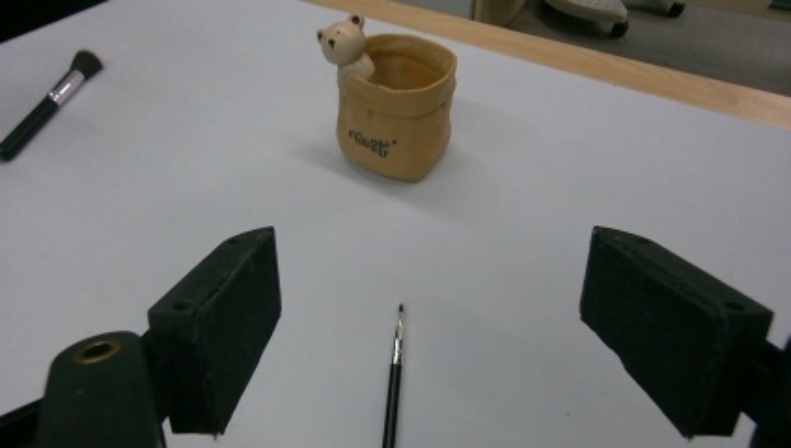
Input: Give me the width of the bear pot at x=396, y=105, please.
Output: I'd estimate 0.072 m.
